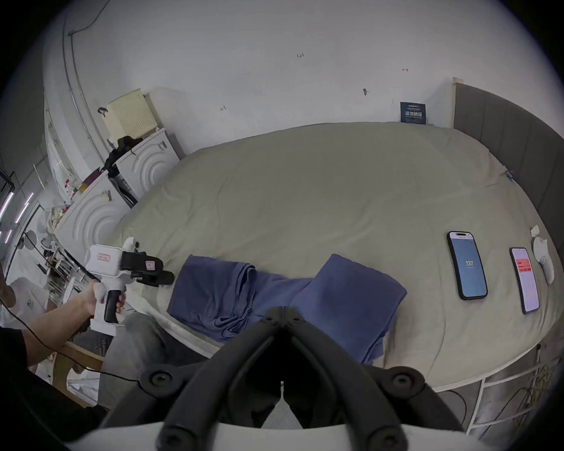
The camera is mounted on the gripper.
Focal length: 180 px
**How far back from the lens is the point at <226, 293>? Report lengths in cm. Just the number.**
28.5

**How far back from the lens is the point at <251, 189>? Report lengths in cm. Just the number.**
55.4

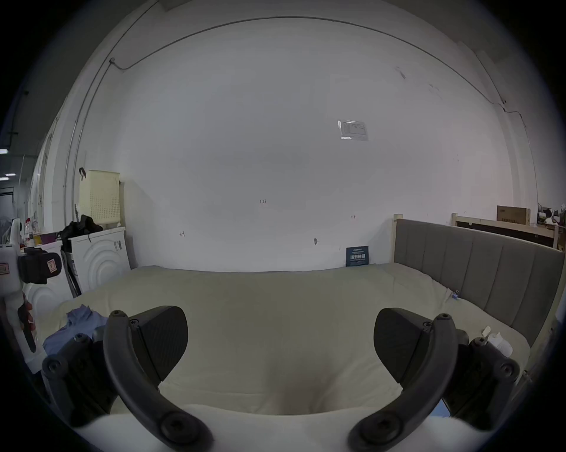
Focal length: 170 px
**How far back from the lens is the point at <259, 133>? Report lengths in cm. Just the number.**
103.5

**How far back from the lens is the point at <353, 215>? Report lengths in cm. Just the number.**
109.7

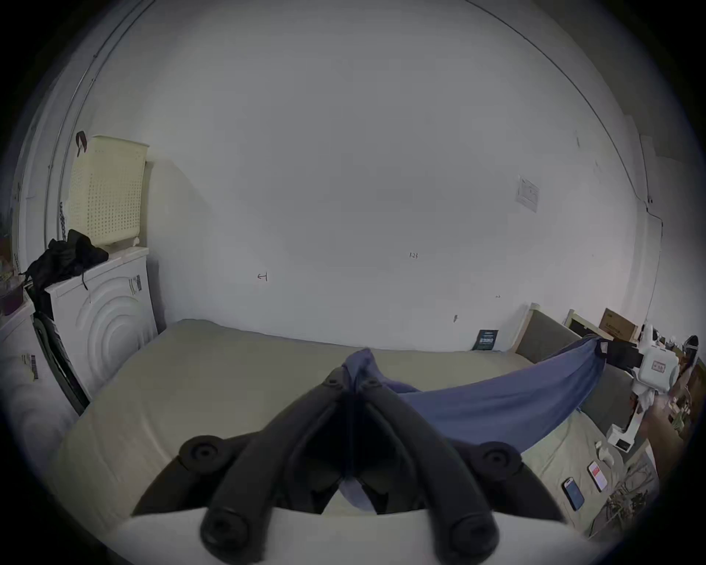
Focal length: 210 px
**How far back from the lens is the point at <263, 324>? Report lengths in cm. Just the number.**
92.2

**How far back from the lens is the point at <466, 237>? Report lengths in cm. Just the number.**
89.9

